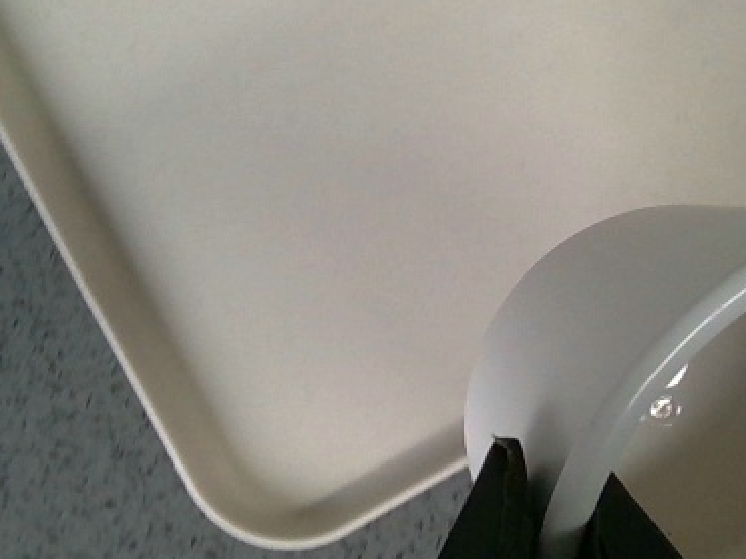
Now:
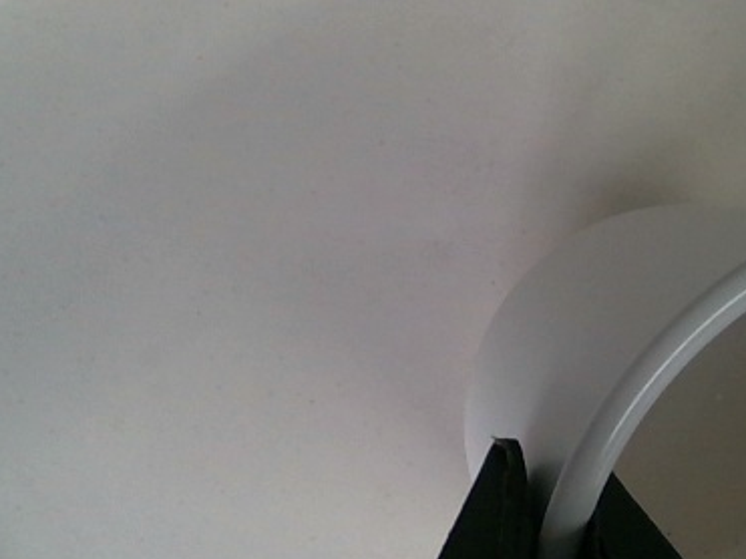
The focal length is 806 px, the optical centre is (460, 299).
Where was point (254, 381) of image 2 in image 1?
[375, 121]
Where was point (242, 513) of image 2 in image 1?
[353, 218]
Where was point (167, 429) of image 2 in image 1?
[307, 149]
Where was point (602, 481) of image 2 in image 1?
on the gripper
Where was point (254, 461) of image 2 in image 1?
[367, 180]
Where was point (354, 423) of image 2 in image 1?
[445, 161]
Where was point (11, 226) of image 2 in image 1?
out of view
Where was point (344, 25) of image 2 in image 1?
out of view
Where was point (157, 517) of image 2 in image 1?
[289, 213]
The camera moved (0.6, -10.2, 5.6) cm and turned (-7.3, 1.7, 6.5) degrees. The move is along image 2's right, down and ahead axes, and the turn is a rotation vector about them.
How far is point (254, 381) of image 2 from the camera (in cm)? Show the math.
Match in image 1: (375, 121)
Lens distortion: small
Corrected for the turn = (375, 121) rotated by (7.3, -1.7, -6.5) degrees = (321, 22)
Disparity in y = 22 - 381 = -359 px
Pixels from centre = 22 - 299 = -277 px
Depth = (focal length * move down - pixels from centre * move ahead) / disparity = (806 * (-10.2) - (-277) * 5.6) / (-359) = (-8221.2 - (-1551.2)) / (-359) = -6670 / (-359) = 18.6 cm
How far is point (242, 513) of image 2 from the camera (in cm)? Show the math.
Match in image 1: (353, 218)
Lens distortion: small
Corrected for the turn = (353, 218) rotated by (7.3, -1.7, -6.5) degrees = (312, 126)
Disparity in y = 126 - 513 = -387 px
Pixels from centre = 126 - 299 = -173 px
Depth = (focal length * move down - pixels from centre * move ahead) / disparity = (806 * (-10.2) - (-173) * 5.6) / (-387) = (-8221.2 - (-968.8)) / (-387) = -7252.4 / (-387) = 18.7 cm
